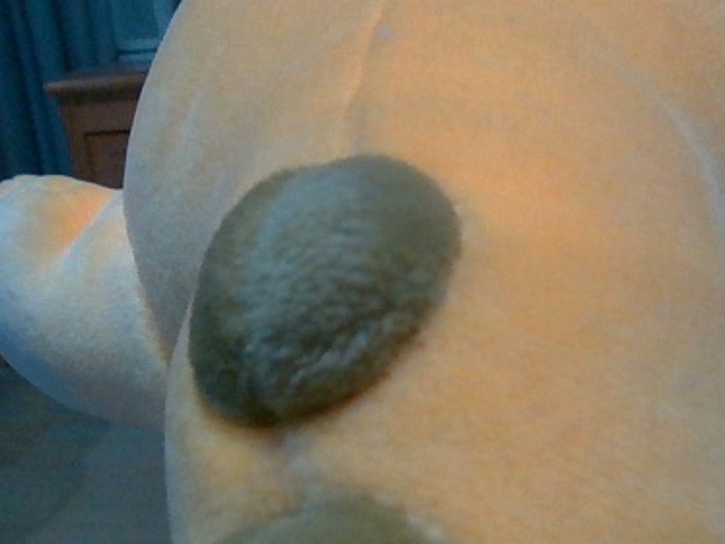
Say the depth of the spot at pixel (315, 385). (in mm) I'd say 66 mm.
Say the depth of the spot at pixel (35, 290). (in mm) I'd say 129 mm.
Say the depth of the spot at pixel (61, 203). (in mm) I'd say 141 mm.
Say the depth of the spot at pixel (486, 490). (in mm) I'd say 65 mm.
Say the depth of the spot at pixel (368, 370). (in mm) I'd say 66 mm.
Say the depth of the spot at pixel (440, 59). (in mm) I'd say 77 mm.
